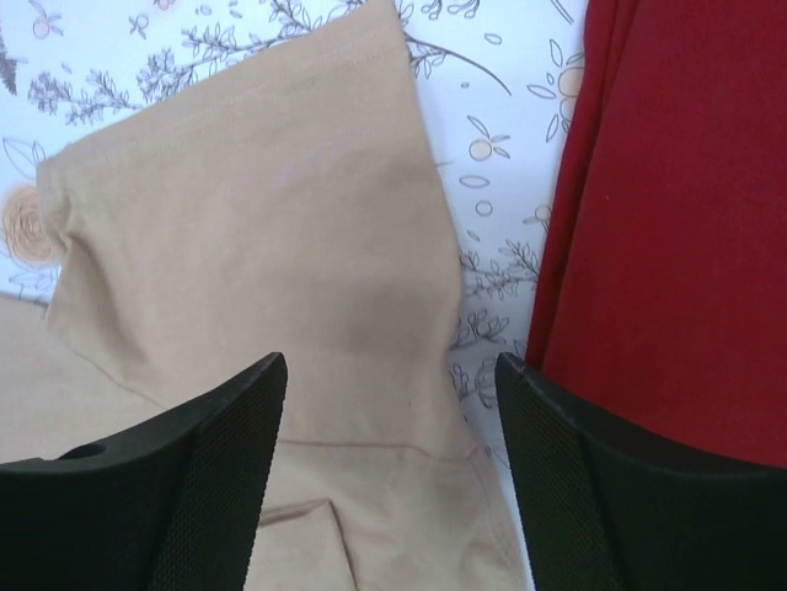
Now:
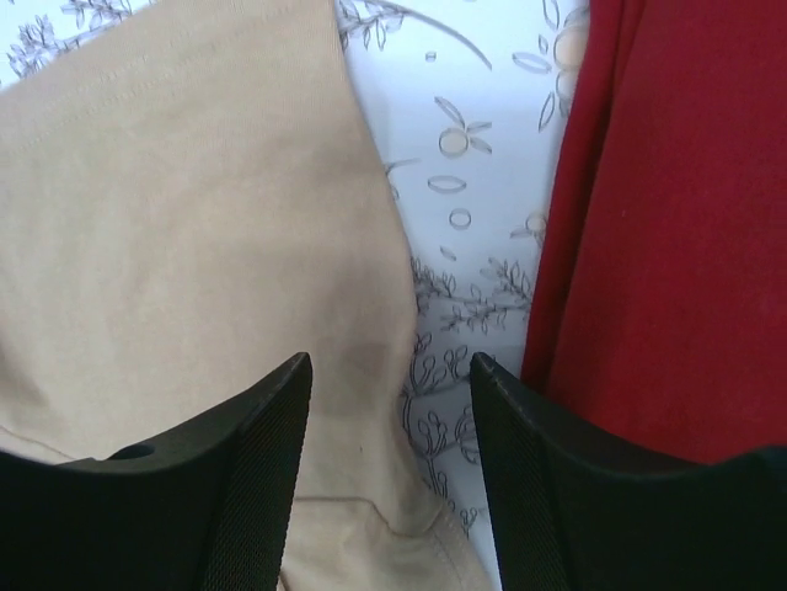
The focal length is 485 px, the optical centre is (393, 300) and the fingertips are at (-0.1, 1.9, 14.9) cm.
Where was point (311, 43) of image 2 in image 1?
[390, 81]
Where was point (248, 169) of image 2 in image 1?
[334, 173]
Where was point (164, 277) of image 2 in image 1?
[257, 257]
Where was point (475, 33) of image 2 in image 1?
[499, 69]
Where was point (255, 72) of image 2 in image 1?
[342, 99]
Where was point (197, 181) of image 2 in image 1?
[291, 182]
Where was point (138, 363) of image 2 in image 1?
[228, 328]
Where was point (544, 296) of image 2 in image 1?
[547, 272]
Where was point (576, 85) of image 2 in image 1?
[574, 108]
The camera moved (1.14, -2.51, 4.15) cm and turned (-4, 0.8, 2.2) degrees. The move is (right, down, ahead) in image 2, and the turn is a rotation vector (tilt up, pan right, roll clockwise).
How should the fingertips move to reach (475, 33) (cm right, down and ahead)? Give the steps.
Match in image 1: (499, 69)
Lens distortion: small, but there's too little parallax to triangulate reliably
Depth by eye ≈ 13.8 cm
Right of the camera = (x - centre x) × depth / focal length = (475 - 393) × 13.8 / 485 = 2.3 cm
Down from the camera = (y - centre y) × depth / focal length = (33 - 300) × 13.8 / 485 = -7.6 cm
Offset = (right, down, depth) - fingertips = (2.3, -7.6, 13.8) - (-0.1, 1.9, 14.9) = (2.4, -9.5, -1.1) cm
Is that point where the fingertips would close? no
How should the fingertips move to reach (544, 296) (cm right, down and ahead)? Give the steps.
Match in image 1: (547, 272)
Lens distortion: small
With the camera's turn undone = (547, 272) rotated by (4, -0.8, -2.2) degrees = (539, 232)
Shift in y = 232 - 296 = -64 px
Pixels from centre = 232 - 300 = -68 px
Depth = (focal length × move down - pixels from centre × move ahead) / shift = (485 × (-2.51) - (-68) × 4.15) / (-64) = (-1217.35 - (-282.2)) / (-64) = -935.15 / (-64) = 14.6 cm
Right of the camera = (x - centre x) × depth / focal length = (544 - 393) × 14.6 / 485 = 4.5 cm
Down from the camera = (y - centre y) × depth / focal length = (296 - 300) × 14.6 / 485 = -0.1 cm
Offset = (right, down, depth) - fingertips = (4.5, -0.1, 14.6) - (-0.1, 1.9, 14.9) = (4.6, -2.0, -0.3) cm
Is that point where the fingertips would close? maybe
